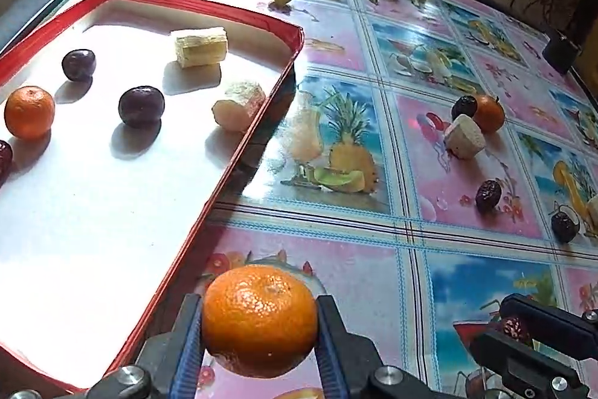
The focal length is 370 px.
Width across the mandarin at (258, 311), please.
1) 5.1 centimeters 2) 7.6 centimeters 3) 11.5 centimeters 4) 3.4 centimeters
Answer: 4
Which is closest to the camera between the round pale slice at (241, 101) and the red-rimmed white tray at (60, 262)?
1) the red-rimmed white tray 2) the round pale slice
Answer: 1
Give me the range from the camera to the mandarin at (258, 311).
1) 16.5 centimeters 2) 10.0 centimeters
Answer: 2
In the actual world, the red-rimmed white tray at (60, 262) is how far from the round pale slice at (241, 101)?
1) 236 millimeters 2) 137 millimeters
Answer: 2
